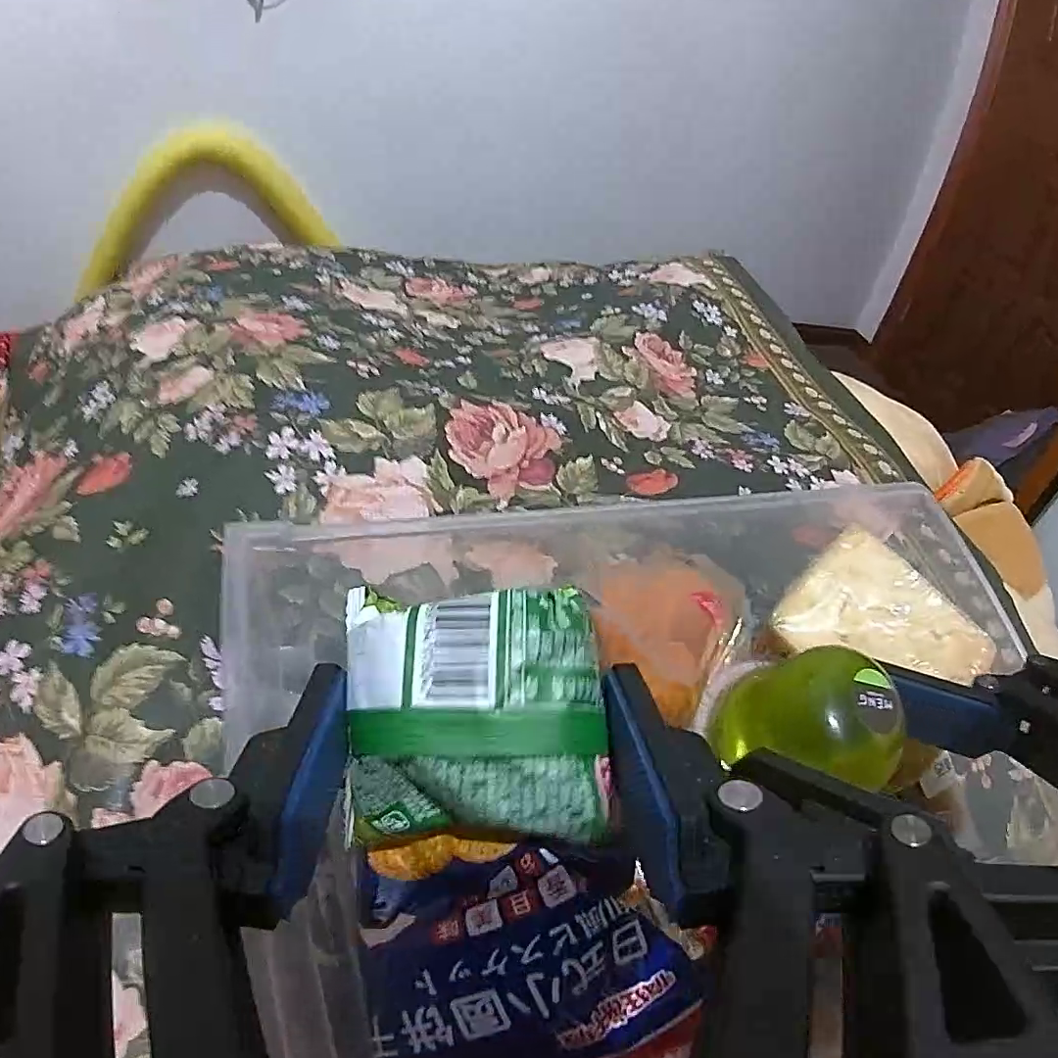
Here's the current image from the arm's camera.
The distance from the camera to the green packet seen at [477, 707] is 9.6 centimeters.
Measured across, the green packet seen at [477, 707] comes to 4.5 centimeters.
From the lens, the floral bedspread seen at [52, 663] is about 16.6 centimeters away.
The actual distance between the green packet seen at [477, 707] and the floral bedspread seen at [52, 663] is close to 16.4 centimeters.
